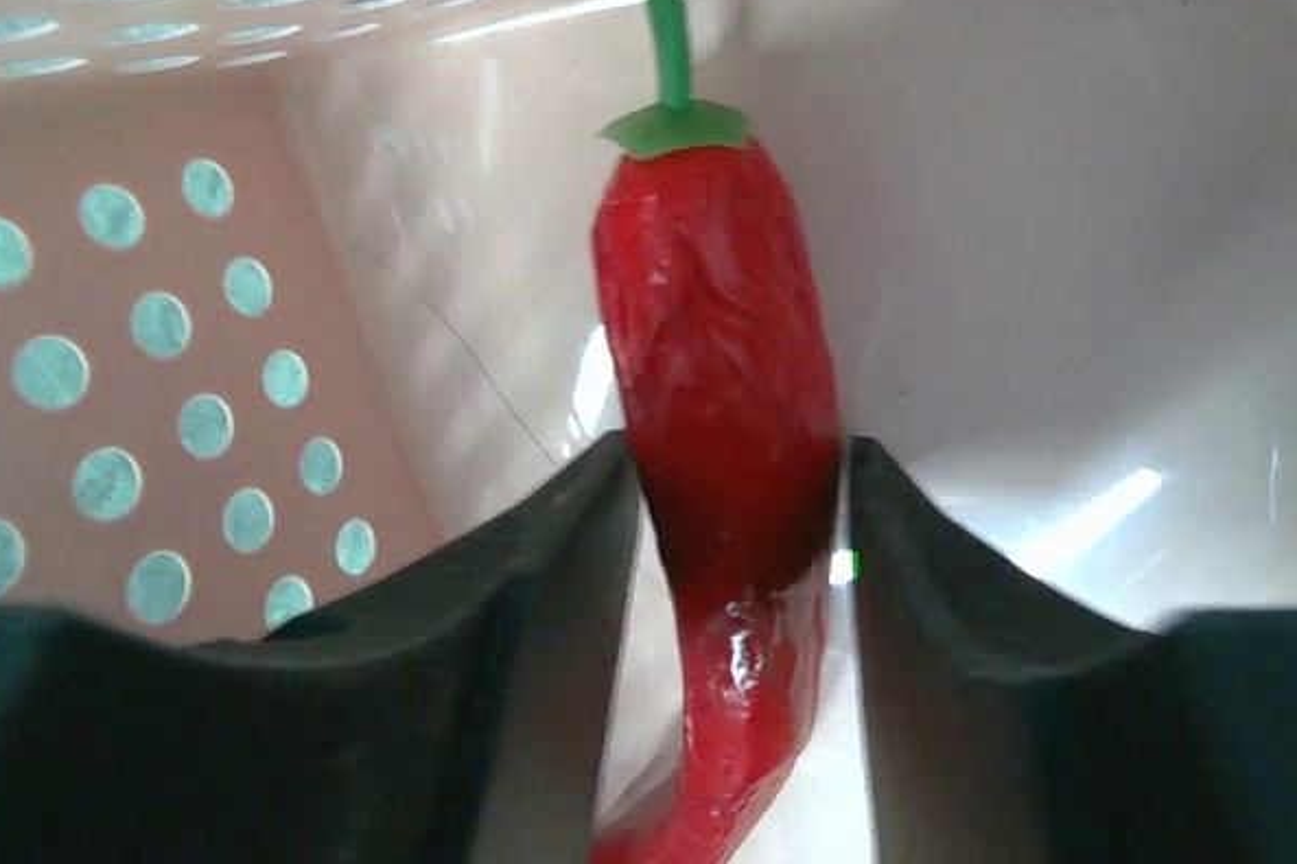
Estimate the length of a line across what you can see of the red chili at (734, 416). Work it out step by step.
Real size: about 2.8 cm
Endpoints: (625, 415), (839, 417)
Apparent size = sqrt((839 - 625)^2 + (417 - 415)^2) = 214 px
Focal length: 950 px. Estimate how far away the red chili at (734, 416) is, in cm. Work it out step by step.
Distance from the camera = focal length * real size / apparent size = 950 * 2.8 / 214 = 12.4 cm
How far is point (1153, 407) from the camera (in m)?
0.141
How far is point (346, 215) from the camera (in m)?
0.155
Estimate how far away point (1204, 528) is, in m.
0.146
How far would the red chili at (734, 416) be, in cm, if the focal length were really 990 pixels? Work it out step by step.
Distance from the camera = focal length * real size / apparent size = 990 * 2.8 / 214 = 13.0 cm
